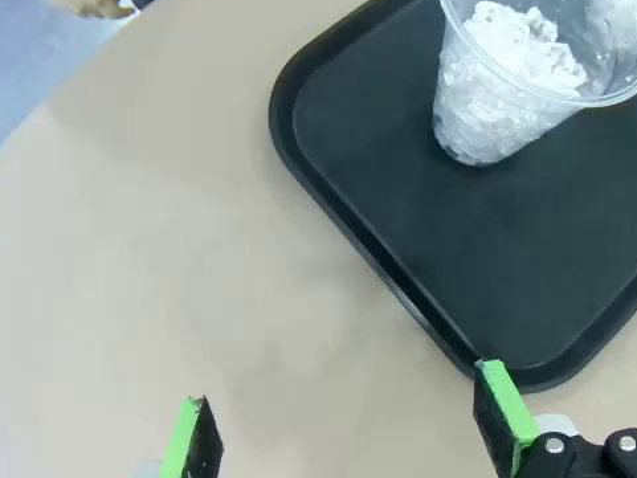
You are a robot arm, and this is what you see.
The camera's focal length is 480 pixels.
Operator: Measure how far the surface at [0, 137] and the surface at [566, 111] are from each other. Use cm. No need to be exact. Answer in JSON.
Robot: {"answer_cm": 178}
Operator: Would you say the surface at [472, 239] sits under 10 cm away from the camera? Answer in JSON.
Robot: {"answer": false}
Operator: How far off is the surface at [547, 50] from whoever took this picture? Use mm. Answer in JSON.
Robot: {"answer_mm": 199}
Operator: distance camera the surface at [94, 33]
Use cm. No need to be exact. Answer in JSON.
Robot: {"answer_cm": 141}
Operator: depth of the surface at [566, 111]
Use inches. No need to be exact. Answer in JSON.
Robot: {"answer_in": 6}
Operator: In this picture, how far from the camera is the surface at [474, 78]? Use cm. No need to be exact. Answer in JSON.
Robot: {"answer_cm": 17}
